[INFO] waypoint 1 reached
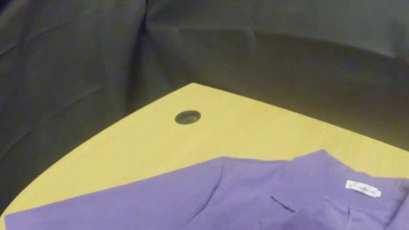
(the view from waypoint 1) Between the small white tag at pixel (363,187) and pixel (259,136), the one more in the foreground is the small white tag at pixel (363,187).
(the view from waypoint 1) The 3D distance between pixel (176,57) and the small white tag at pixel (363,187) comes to 63.0 cm.
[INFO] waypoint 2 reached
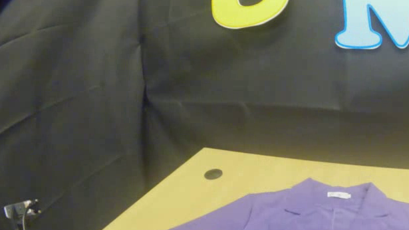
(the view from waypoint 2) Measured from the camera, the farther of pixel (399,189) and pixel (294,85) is pixel (294,85).
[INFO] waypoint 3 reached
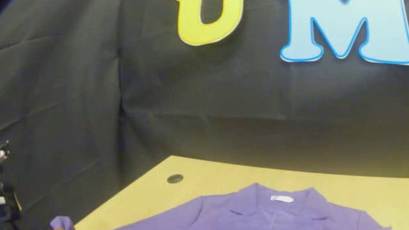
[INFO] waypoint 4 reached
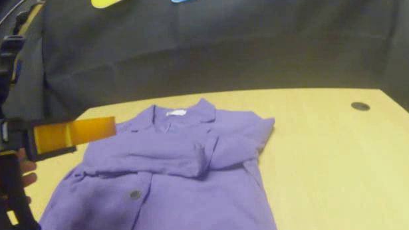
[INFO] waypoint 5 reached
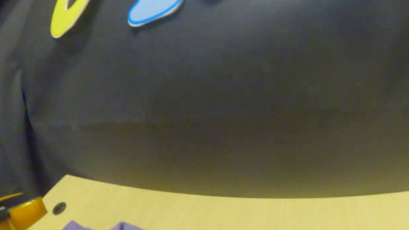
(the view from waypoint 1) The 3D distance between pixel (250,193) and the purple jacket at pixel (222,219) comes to 5.3 cm.
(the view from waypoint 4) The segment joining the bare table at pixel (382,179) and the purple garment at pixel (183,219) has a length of 30.2 cm.
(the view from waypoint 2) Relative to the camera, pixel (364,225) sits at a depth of 25.4 cm.
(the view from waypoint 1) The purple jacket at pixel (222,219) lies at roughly 21.8 cm from the camera.
